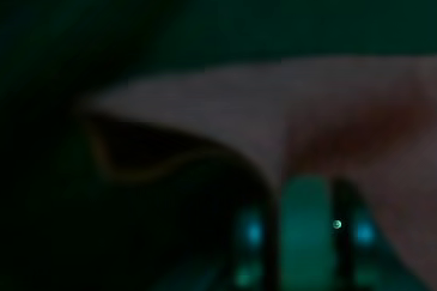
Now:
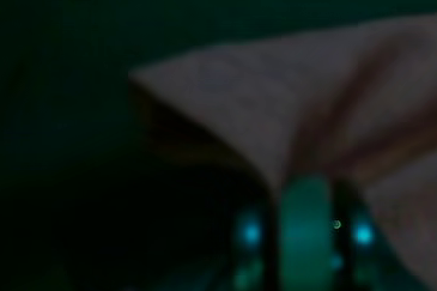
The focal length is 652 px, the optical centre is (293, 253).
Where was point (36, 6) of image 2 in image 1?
[124, 205]
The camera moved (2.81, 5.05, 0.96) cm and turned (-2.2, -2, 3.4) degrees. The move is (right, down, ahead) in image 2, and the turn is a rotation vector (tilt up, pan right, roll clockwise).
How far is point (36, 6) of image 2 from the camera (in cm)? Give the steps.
In image 1: (124, 205)
Lens distortion: small
Corrected for the turn = (124, 205) rotated by (2.2, 2, -3.4) degrees = (144, 190)
Shift in y = 190 - 6 = 184 px
Pixels from centre = 190 - 253 = -63 px
Depth = (focal length * move down - pixels from centre * move ahead) / shift = (652 * 5.05 - (-63) * 0.96) / 184 = (3292.6 - (-60.48)) / 184 = 3353.08 / 184 = 18.2 cm
